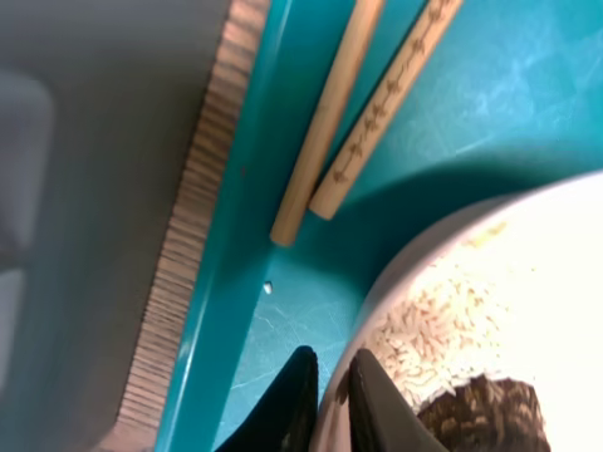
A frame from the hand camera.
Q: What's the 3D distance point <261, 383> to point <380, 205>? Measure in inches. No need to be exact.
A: approx. 3 in
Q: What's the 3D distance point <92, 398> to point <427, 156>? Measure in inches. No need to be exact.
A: approx. 5 in
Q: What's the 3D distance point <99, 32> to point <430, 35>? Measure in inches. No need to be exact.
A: approx. 3 in
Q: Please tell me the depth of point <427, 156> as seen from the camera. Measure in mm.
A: approx. 110 mm
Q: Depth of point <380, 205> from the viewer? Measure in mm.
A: approx. 114 mm
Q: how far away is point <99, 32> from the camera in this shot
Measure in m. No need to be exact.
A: approx. 0.07 m
